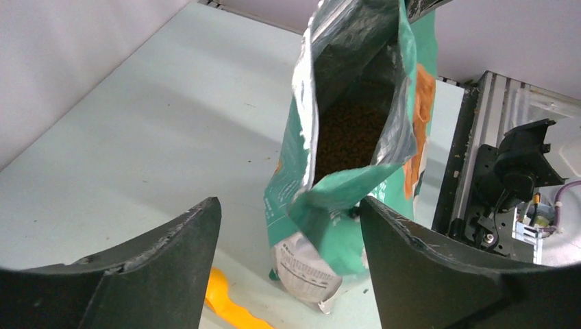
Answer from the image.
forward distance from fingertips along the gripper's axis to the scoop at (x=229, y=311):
1.9 cm
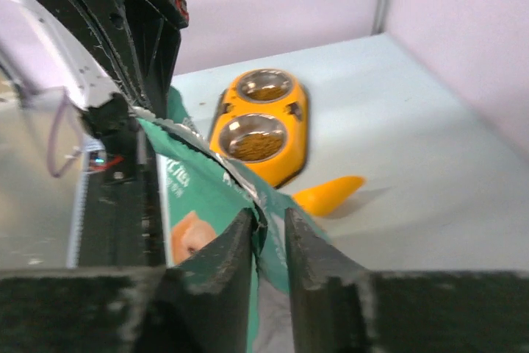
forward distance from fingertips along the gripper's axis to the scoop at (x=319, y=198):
22.2 cm
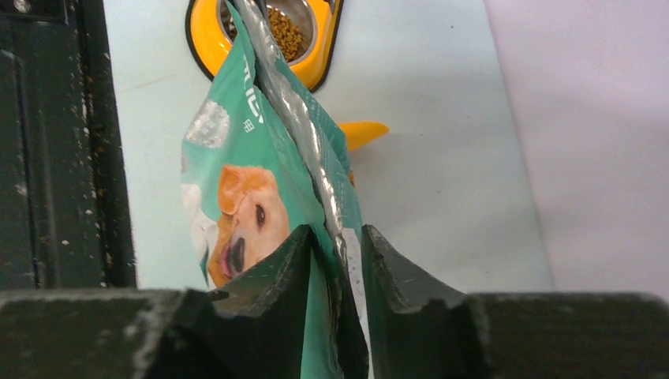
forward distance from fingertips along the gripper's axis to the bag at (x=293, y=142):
3.2 cm
